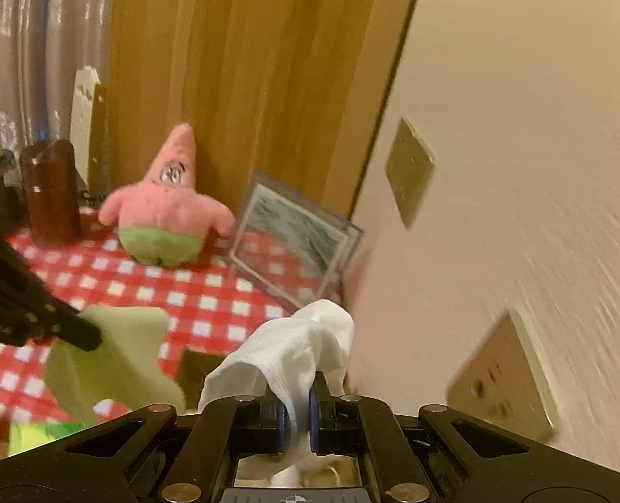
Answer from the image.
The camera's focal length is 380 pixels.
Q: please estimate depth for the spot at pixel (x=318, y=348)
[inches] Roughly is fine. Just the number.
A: 5
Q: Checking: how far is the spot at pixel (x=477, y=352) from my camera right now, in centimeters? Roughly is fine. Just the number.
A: 22
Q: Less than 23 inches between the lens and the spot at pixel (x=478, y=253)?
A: Yes.
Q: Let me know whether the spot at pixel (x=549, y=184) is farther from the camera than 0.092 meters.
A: Yes.
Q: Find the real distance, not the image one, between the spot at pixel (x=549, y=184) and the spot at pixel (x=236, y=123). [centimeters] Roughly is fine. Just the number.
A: 57
